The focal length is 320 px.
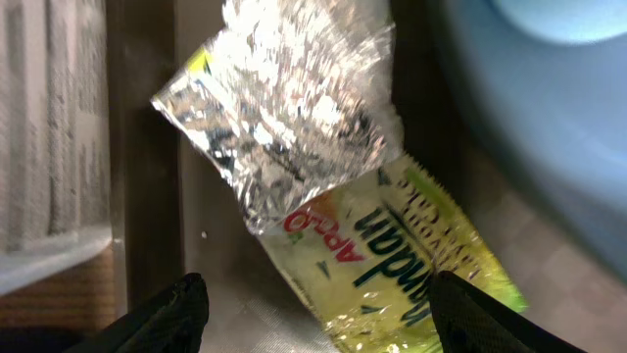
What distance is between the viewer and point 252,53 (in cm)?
10.0

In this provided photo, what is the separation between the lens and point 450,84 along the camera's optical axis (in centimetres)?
10.5

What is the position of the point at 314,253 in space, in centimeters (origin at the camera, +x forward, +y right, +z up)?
(9.3, 0.0, -2.2)

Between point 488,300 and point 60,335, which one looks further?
point 60,335

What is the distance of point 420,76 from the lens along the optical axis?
106mm

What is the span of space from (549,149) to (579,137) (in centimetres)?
1.1

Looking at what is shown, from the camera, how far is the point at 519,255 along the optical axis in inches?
4.14

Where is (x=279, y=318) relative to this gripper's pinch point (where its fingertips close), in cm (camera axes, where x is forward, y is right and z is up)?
(1.3, -1.1, -1.4)

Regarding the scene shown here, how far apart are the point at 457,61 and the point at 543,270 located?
2.94 inches

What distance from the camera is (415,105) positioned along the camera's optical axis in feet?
0.349

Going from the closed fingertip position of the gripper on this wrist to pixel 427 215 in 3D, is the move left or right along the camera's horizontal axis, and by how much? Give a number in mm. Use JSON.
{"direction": "right", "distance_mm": 34}

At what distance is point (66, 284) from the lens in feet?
0.364

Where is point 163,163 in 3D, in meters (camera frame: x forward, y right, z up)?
(0.109, -0.053, 0.005)

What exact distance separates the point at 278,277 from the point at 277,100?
5.9 cm

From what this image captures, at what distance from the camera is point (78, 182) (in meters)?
0.087

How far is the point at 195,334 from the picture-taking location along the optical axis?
3.72 inches

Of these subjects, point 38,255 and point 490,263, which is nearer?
point 38,255

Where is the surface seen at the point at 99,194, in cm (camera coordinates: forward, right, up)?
(9.5, -6.5, -0.5)

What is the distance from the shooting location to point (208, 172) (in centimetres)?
11.0

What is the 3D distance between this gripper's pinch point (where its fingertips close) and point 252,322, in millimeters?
30

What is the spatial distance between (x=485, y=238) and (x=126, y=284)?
4.83 inches

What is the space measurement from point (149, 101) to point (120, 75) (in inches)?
0.45

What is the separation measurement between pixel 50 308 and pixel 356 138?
122 mm

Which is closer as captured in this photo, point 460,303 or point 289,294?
point 460,303

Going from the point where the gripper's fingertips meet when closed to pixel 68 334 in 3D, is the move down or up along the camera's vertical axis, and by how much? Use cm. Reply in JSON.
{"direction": "down", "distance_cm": 2.2}
